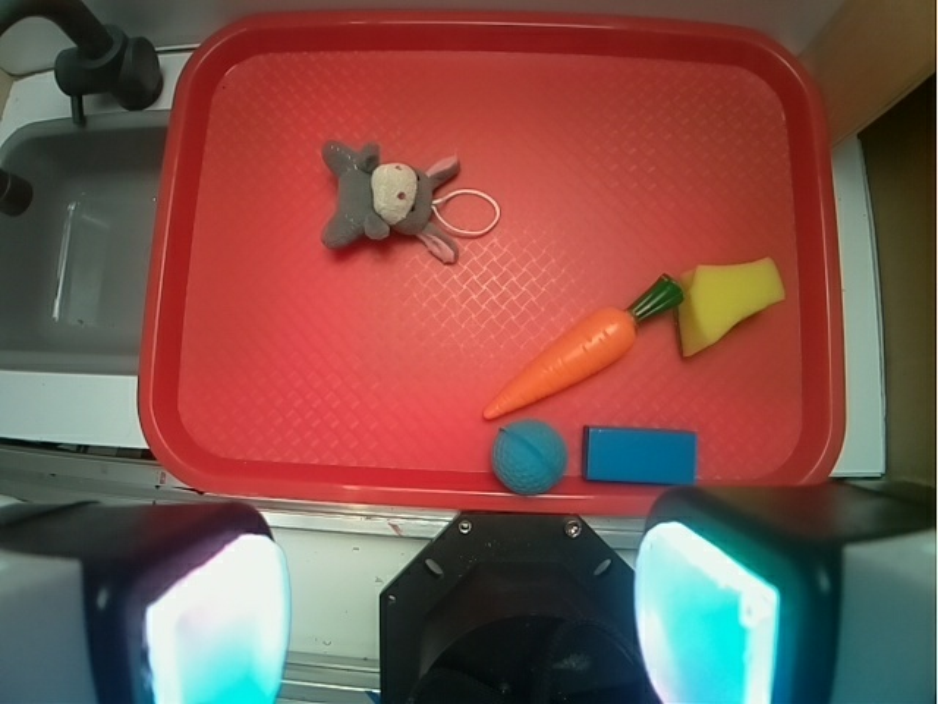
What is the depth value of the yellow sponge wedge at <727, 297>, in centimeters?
25.7 centimeters

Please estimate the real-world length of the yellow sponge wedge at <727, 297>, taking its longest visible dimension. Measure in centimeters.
6.1 centimeters

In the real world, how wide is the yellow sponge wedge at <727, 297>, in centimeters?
3.7 centimeters

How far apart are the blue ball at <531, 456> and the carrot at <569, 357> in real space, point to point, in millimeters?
63 millimeters

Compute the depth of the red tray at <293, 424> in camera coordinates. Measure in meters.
0.292 meters

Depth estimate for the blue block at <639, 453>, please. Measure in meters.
0.269 meters

